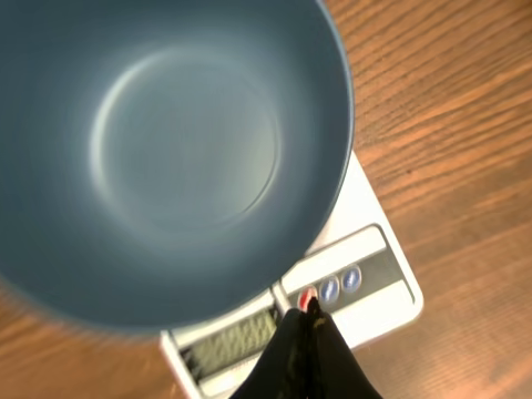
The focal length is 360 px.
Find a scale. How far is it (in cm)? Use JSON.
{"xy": [354, 273], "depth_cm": 21.2}
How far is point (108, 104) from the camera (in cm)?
19.6
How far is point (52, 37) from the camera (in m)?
0.166
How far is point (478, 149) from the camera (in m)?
0.231
